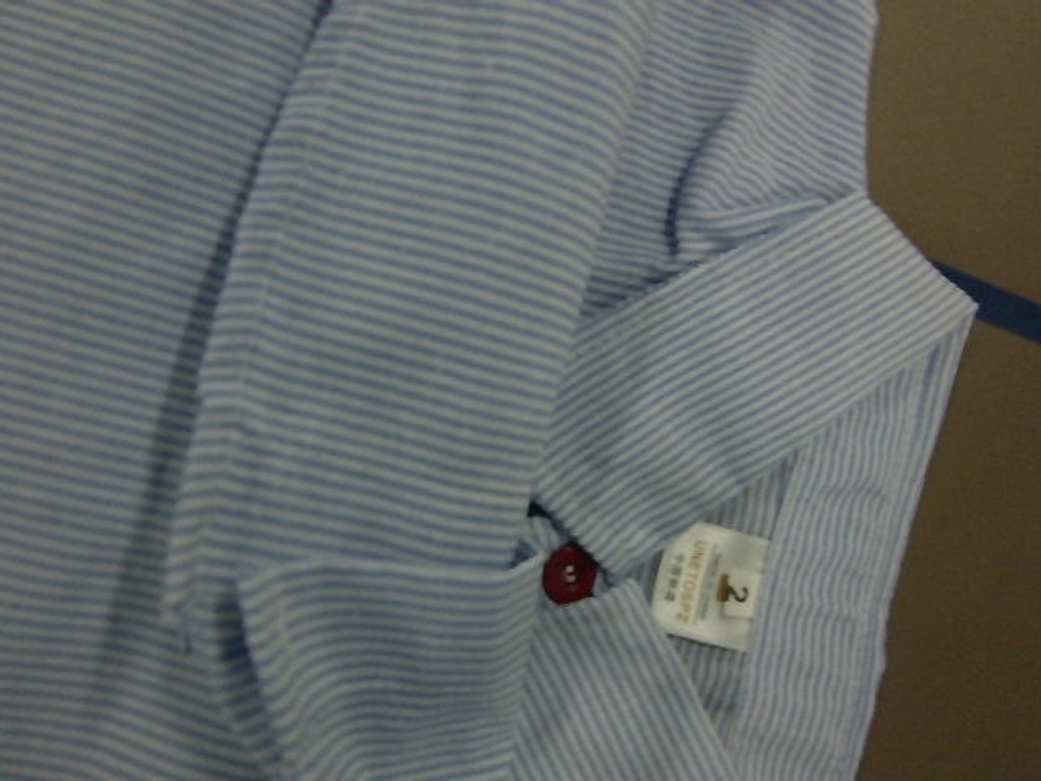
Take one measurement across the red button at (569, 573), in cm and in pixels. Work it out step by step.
Physical size ≈ 1.3 cm
Endpoints: (569, 544), (569, 602)
Apparent size = 602 - 544 = 58 px
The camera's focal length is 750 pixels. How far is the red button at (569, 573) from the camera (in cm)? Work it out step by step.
Distance = focal length · physical size / apparent size = 750 · 1.3 / 58 = 16.8 cm
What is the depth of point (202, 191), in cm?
14.5
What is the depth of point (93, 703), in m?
0.138
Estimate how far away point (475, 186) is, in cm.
14.4
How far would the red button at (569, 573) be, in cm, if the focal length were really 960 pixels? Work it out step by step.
Distance = focal length · physical size / apparent size = 960 · 1.3 / 58 = 21.5 cm
